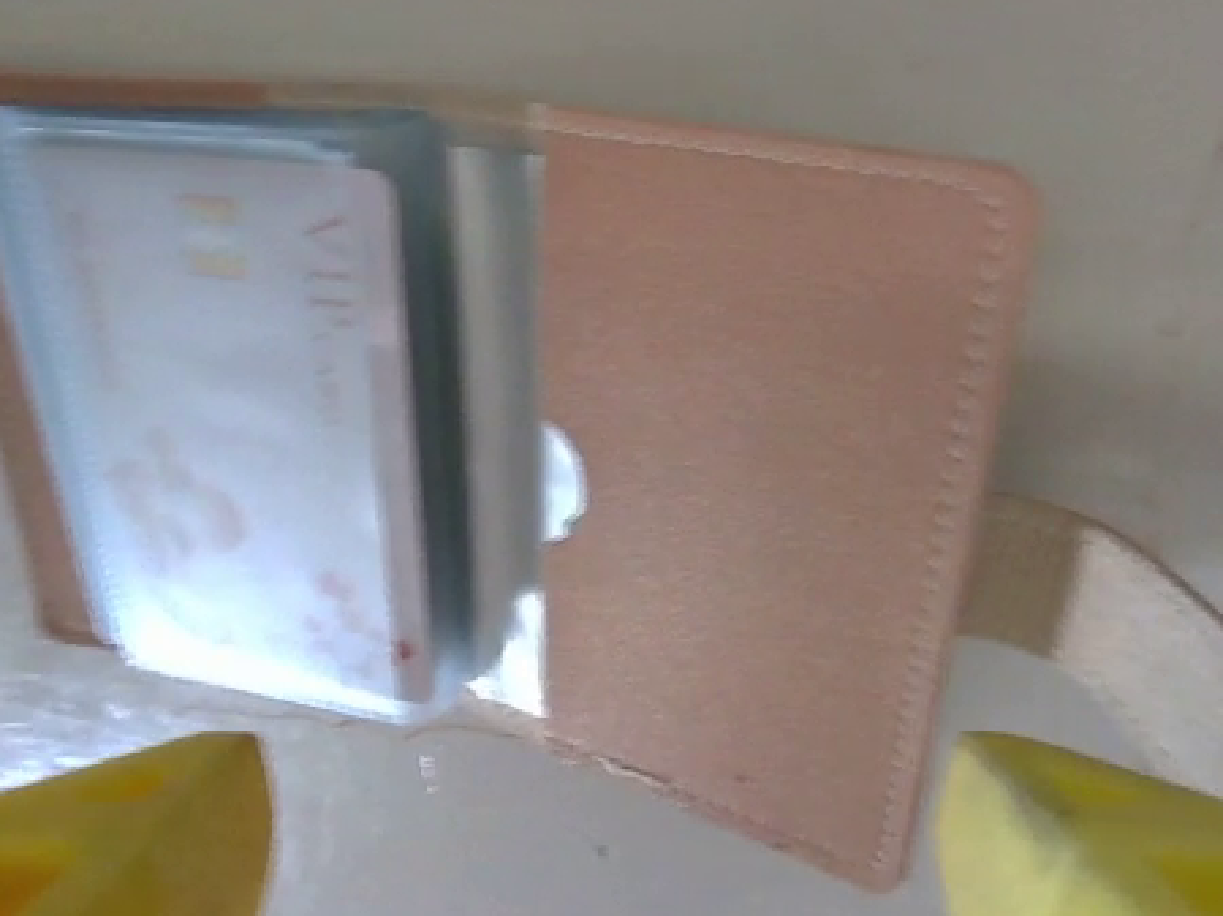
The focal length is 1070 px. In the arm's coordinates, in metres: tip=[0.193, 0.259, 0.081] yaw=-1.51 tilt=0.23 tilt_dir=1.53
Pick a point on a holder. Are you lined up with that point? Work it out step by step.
Holder: pixel (762, 487)
Where the gripper would land: (698, 492)
Error right in the image ≈ 0.008 m
Error up in the image ≈ 0.003 m
Image right, in the arm's axes = (cos(yaw), sin(yaw)) = (cos(-1.51), sin(-1.51)) = (0.061, -0.998)
Image up, in the arm's axes = (-sin(yaw), cos(yaw)) = (0.998, 0.061)
Move = error right · image right + error up · image up = 0.008 · (0.061, -0.998) + 0.003 · (0.998, 0.061) = (0.003, -0.008) m
Target = tip + move = (0.193, 0.259) + (0.003, -0.008) = (0.196, 0.251) m
Length of the move = √(0.003² + (-0.008)²) = 0.009 m
Lined up (within 0.02 m)? 0.009 < 0.02, so yes
